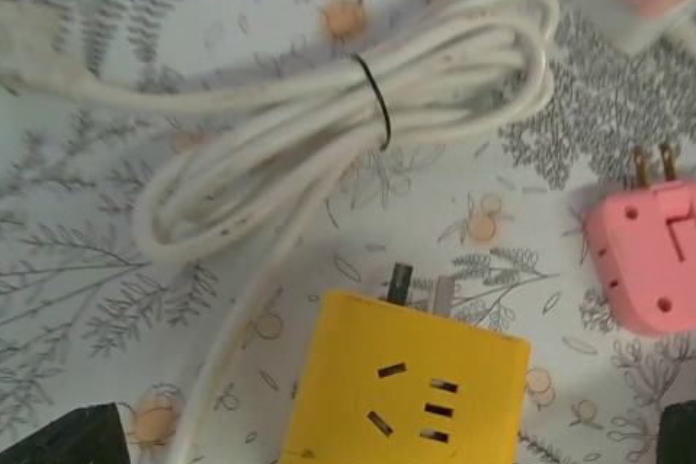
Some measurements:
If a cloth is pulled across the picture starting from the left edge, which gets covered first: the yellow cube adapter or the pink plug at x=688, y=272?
the yellow cube adapter
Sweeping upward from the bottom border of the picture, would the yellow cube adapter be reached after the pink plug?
no
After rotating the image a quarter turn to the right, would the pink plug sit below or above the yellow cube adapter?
below
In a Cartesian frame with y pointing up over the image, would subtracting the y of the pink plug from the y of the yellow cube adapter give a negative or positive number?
negative
